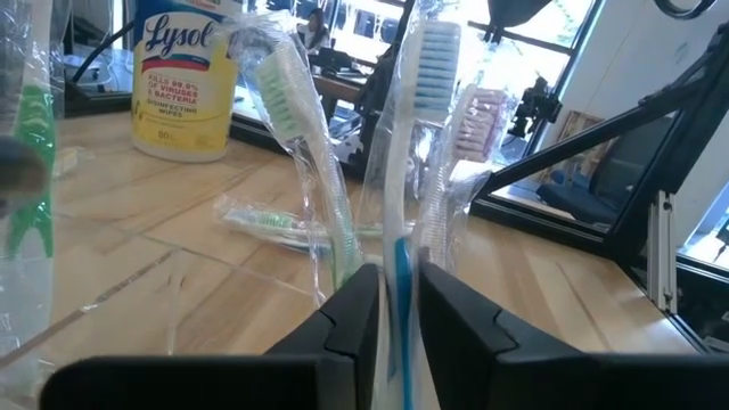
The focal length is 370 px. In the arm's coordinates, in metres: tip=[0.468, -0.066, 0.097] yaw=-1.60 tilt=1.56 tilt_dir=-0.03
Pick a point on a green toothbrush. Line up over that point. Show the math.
Green toothbrush: at (285, 97)
Going straight down, the gripper lands at: (401, 272)
Error right in the picture ≈ -0.049 m
Error up in the picture ≈ 0.027 m
Picture right, in the arm's axes = (cos(yaw), sin(yaw)) = (cos(-1.60), sin(-1.60)) = (-0.029, -1.000)
Picture up, in the arm's axes = (-sin(yaw), cos(yaw)) = (1.000, -0.029)
Move = error right * picture right + error up * picture up = -0.049 * (-0.029, -1.000) + 0.027 * (1.000, -0.029) = (0.028, 0.048) m
New position = tip + move = (0.468, -0.066) + (0.028, 0.048) = (0.496, -0.018) m
Length of the move = sqrt(0.028^2 + 0.048^2) = 0.056 m
Already lined up (within 0.02 m)? 0.056 >= 0.02, so no
